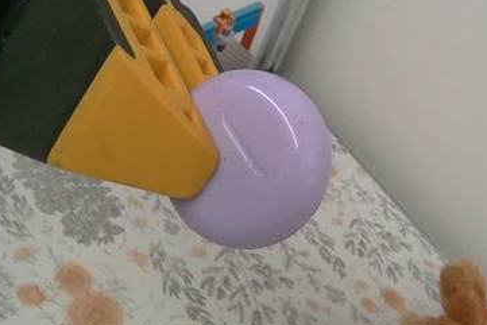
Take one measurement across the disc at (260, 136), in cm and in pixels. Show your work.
Physical size ≈ 4.8 cm
Endpoints: (240, 247), (272, 75)
Apparent size = √((272 − 240)² + (247 − 75)²) = 175 px
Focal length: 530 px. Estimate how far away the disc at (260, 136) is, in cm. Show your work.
Distance from the camera = focal length × physical size ÷ apparent size = 530 × 4.8 ÷ 175 = 14.5 cm
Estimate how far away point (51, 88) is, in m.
0.135
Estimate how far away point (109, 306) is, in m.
0.466
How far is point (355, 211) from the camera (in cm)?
71.0
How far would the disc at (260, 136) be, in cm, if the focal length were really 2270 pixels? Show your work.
Distance from the camera = focal length × physical size ÷ apparent size = 2270 × 4.8 ÷ 175 = 62.3 cm
